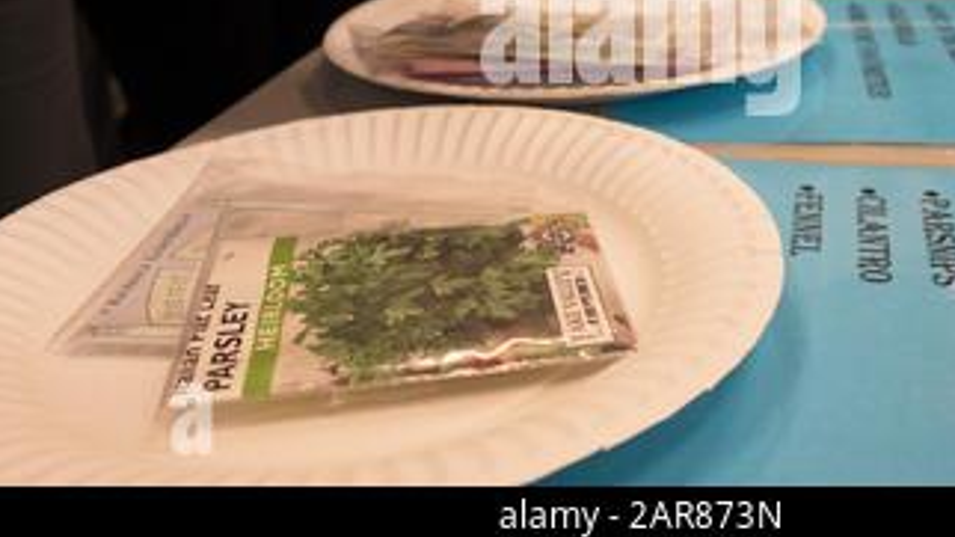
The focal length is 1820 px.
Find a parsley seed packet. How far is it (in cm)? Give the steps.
Pixel: (390, 304)
Endpoints: (188, 327), (615, 292)
Size in pixels = √((615 - 188)² + (327 - 292)²) = 428 px
Real size ≈ 12.6 cm
Depth = focal length × real size / size in pixels = 1820 × 12.6 / 428 = 53.6 cm
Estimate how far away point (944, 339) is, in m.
0.54
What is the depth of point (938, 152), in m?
0.66
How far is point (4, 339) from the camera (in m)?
0.53
